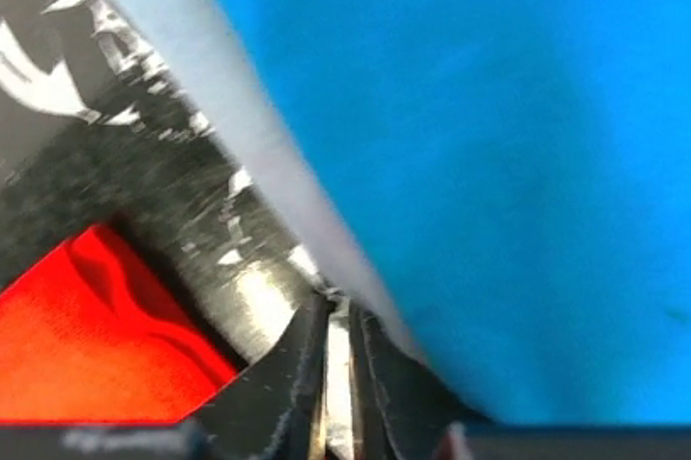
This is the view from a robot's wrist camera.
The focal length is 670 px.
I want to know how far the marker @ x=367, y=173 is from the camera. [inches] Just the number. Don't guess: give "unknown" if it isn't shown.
unknown
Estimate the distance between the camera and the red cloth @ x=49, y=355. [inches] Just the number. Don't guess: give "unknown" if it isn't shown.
6.1
